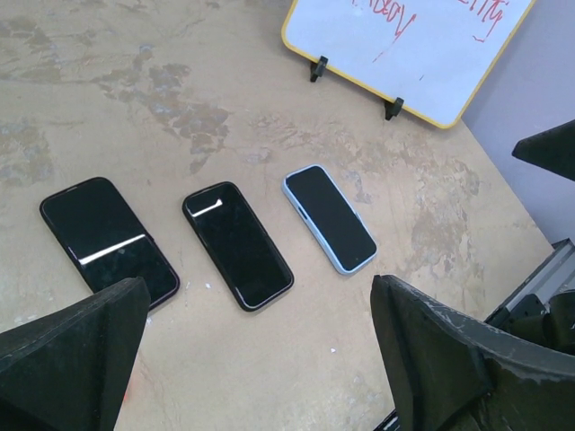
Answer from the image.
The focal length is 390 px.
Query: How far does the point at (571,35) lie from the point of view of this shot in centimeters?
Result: 62.5 centimeters.
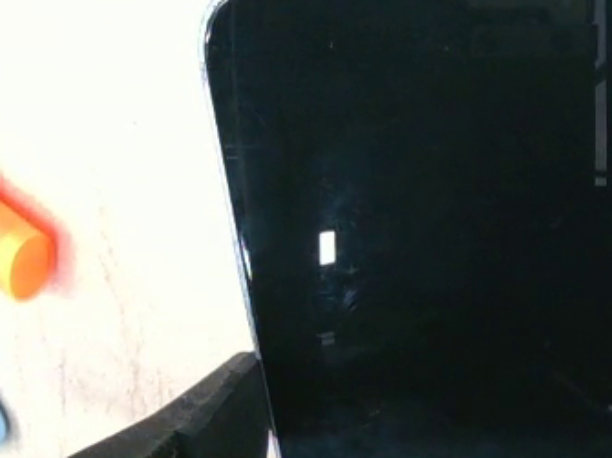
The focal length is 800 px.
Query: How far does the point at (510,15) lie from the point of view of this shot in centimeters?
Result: 11.1 centimeters.
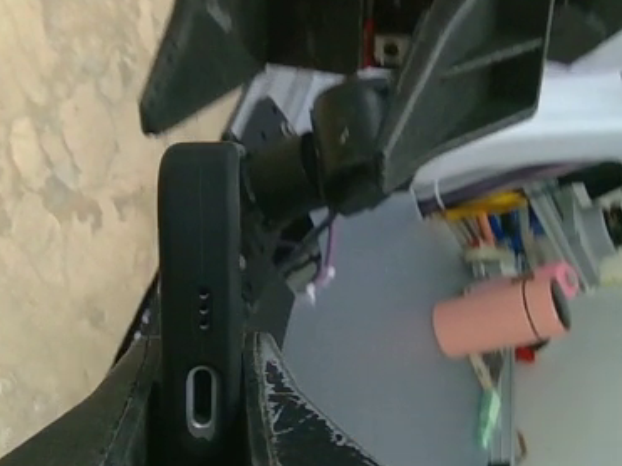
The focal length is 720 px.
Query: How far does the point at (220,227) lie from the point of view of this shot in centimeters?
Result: 10.5 centimeters.
